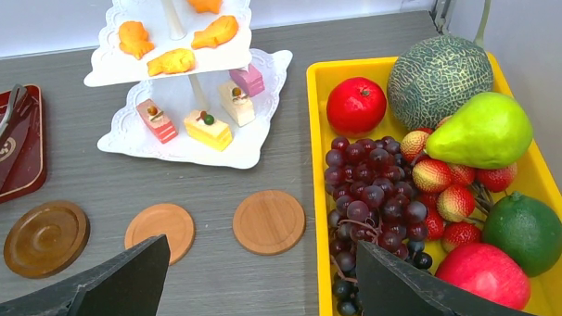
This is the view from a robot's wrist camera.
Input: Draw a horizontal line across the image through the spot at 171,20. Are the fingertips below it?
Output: yes
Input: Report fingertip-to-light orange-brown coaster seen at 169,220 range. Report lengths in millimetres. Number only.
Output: 337
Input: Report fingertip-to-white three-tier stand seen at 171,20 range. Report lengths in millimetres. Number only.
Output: 391
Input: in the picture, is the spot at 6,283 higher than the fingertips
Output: no
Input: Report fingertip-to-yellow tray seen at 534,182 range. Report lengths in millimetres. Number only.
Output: 366
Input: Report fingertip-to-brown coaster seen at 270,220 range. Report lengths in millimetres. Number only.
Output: 299
